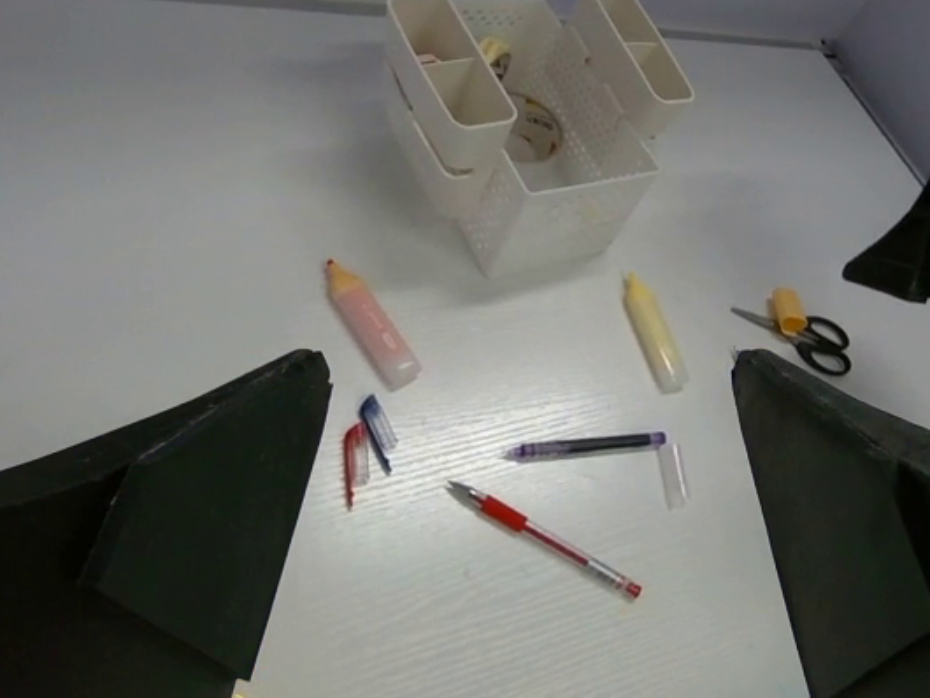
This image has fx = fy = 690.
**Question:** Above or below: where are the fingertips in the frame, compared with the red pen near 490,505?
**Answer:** above

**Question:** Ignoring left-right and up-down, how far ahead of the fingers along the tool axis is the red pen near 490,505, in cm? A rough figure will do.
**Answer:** approximately 8 centimetres

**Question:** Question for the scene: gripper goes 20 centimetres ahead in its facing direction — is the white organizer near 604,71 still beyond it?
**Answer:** yes

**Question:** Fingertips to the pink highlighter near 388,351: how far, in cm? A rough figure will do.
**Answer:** approximately 31 centimetres

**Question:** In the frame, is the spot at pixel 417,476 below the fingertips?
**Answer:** yes

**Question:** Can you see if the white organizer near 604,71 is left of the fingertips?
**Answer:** no

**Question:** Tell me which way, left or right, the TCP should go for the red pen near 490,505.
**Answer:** left

